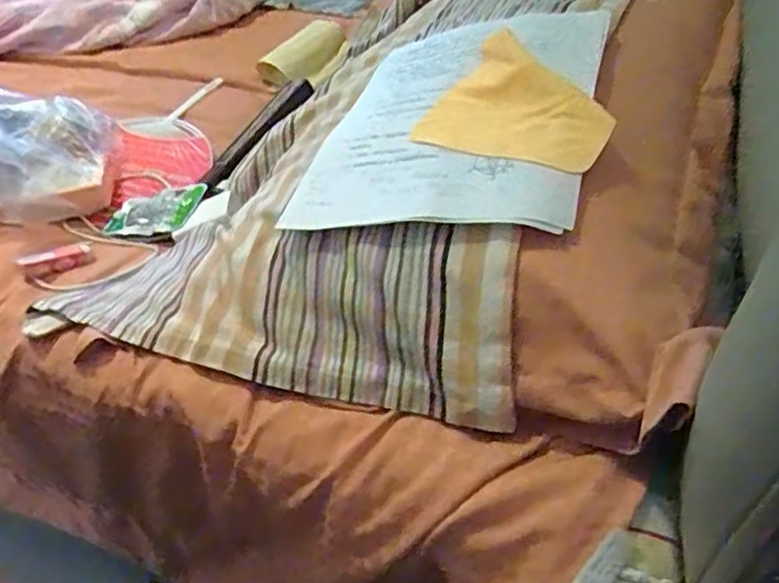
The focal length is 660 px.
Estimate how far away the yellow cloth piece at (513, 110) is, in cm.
48.1
